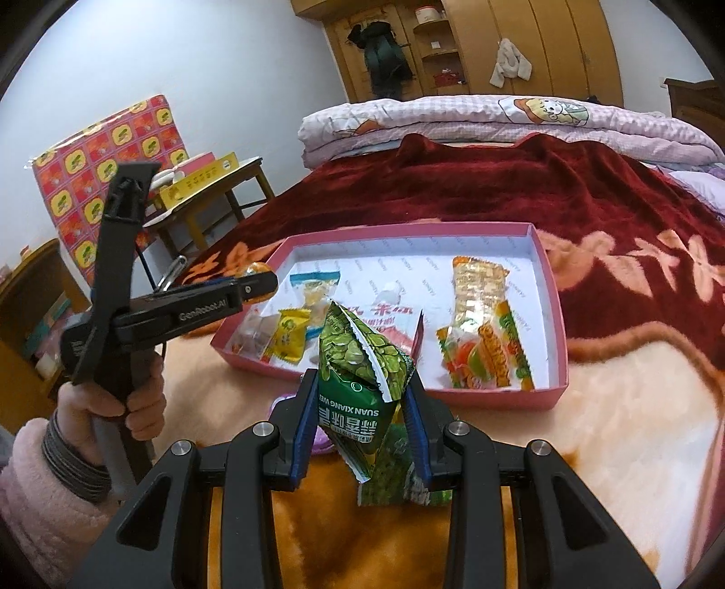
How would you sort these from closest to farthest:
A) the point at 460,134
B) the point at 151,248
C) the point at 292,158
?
the point at 460,134
the point at 151,248
the point at 292,158

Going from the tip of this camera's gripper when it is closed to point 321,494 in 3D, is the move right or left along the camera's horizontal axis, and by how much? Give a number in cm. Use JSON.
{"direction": "left", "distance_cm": 2.8}

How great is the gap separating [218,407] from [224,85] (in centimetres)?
209.6

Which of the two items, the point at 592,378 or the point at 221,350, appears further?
the point at 221,350

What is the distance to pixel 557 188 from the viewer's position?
0.368 m

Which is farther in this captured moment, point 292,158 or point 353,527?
point 292,158

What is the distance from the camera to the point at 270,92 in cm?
167.6

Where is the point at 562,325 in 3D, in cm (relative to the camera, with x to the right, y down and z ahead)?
(12.7, 1.3, 14.6)

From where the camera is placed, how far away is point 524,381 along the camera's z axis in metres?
0.127

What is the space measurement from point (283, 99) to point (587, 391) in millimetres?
2608

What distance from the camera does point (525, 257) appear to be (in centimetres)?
24.0

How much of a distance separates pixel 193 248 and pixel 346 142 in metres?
0.956

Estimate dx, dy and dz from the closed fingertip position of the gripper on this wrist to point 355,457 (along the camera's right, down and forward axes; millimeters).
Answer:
(-5, 29, -22)

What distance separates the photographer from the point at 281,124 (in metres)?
1.863

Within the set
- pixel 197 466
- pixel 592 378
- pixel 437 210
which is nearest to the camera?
pixel 197 466

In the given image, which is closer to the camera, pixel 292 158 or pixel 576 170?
pixel 576 170

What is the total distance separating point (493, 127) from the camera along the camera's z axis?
0.719 meters

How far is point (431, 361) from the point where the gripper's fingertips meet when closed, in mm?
80

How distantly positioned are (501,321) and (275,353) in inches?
7.30

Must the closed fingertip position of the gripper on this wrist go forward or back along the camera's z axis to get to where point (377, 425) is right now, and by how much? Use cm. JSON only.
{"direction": "back", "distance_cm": 3.0}

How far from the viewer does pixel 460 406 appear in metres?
0.160

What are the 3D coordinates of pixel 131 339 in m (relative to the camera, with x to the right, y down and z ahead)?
(-0.115, 0.017, 0.101)

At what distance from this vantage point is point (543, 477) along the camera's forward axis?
0.053 metres

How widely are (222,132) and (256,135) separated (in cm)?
32.3

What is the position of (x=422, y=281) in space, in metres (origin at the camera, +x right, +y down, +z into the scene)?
(0.055, -0.021, 0.256)

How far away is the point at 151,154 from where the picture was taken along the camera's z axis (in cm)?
99.5

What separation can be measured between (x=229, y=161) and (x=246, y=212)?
1.531ft
